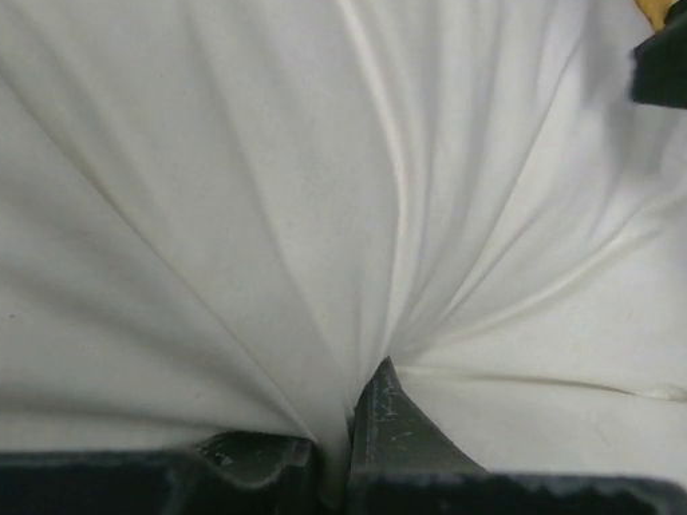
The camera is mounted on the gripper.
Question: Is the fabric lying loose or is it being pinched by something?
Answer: It is being pinched and gathered near the bottom center.

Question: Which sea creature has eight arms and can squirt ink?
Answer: An octopus

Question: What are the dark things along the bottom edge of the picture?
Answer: The gripper's fingers

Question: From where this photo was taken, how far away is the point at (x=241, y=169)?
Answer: 0.117 m.

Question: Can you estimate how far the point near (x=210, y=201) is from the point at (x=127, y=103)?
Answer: 0.024 m.

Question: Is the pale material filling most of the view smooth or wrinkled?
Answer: Wrinkled

